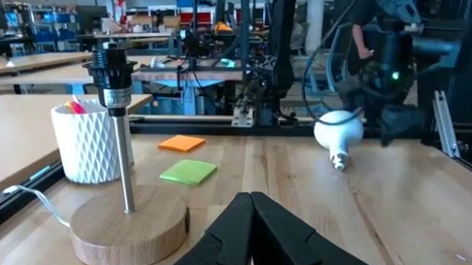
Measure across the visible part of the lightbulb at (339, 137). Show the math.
Physical span ~ 10.1 cm
Edges: (335, 111), (344, 166)
Span in pixels = sqrt((344 - 335)**2 + (166 - 111)**2) = 56 px
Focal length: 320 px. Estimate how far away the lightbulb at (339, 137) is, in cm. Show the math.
Depth = focal length * physical span / span in pixels = 320 * 10.1 / 56 = 57.7 cm
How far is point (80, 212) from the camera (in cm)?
38.7
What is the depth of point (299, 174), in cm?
55.1
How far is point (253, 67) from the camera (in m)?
0.712
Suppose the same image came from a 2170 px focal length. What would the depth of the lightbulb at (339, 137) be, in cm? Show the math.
Depth = focal length * physical span / span in pixels = 2170 * 10.1 / 56 = 391.4 cm
